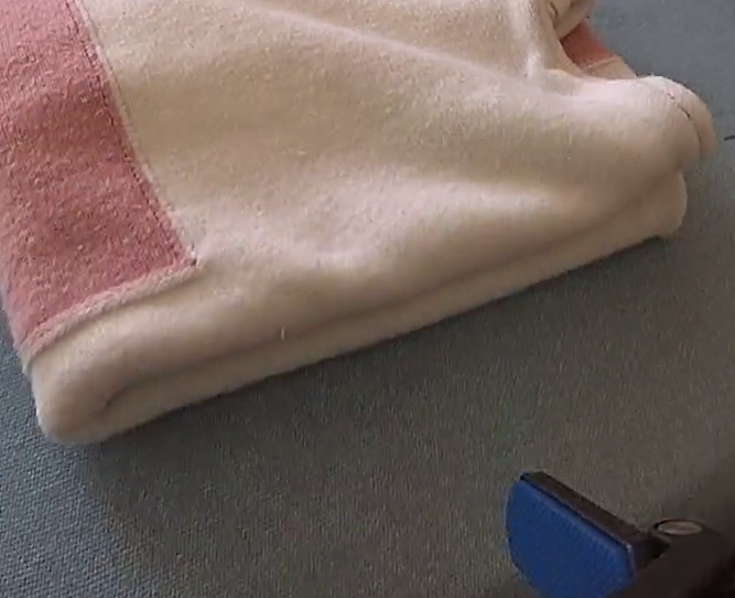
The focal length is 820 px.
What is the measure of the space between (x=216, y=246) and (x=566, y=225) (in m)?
0.101

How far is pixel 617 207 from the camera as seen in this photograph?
0.239 m

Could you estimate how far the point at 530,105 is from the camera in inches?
9.49

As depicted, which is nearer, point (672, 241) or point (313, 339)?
point (313, 339)

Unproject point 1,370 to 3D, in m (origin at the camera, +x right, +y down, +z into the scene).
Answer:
(-0.107, 0.021, 0.224)

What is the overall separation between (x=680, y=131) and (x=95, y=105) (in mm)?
177

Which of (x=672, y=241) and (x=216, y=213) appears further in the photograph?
(x=672, y=241)

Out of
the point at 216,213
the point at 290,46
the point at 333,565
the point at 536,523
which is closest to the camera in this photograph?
the point at 536,523

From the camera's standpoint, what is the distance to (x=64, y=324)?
0.648 feet

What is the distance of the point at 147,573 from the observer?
19.1cm

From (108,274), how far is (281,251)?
1.81 inches

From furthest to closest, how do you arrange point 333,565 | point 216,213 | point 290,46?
point 290,46 > point 216,213 > point 333,565

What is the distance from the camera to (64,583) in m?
0.186

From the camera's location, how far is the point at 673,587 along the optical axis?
0.267 feet

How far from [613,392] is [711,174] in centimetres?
11.8

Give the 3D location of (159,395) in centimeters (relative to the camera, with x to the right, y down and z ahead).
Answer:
(-5.3, 2.5, 20.7)

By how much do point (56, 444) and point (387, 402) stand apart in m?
0.091

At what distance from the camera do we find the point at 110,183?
22.3cm

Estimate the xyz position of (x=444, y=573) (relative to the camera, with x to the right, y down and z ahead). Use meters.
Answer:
(0.021, 0.069, 0.201)

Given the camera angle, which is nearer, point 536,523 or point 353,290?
point 536,523

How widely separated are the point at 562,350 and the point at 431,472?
0.059 metres

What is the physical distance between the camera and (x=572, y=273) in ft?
0.861

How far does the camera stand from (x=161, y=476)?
208 millimetres
